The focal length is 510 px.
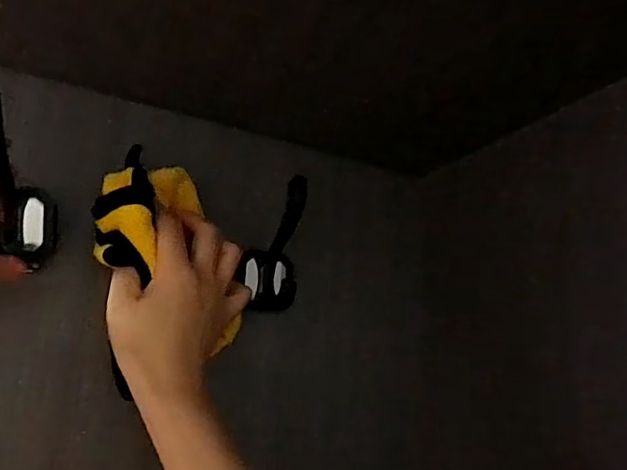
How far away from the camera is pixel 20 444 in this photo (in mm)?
355

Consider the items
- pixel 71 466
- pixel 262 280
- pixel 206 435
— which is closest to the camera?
pixel 206 435

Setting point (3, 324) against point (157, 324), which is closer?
point (157, 324)

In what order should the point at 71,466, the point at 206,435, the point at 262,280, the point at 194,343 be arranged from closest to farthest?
the point at 206,435
the point at 194,343
the point at 71,466
the point at 262,280

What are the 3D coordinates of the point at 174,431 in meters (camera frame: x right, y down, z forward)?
(-0.085, 0.120, 0.299)

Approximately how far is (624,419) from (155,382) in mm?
268

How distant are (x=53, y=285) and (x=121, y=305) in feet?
0.312

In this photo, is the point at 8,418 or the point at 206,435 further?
the point at 8,418

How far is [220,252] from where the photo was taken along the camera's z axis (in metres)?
0.385

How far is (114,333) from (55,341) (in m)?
0.091

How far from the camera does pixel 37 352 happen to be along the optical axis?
37.5 cm

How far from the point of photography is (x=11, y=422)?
356 mm

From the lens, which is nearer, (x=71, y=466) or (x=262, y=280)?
(x=71, y=466)

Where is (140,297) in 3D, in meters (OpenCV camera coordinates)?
(-0.120, 0.043, 0.340)

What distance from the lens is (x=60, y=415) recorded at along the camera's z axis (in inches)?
14.72

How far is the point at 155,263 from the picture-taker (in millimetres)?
346

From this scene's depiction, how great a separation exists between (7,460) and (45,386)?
0.181 feet

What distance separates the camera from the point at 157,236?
0.353 meters

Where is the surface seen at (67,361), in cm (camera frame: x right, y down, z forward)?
(-19.5, 10.0, 38.4)

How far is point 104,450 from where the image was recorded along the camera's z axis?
384mm

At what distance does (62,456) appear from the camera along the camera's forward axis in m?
0.367

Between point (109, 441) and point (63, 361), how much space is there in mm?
73

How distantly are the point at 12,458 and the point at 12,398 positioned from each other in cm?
4.3
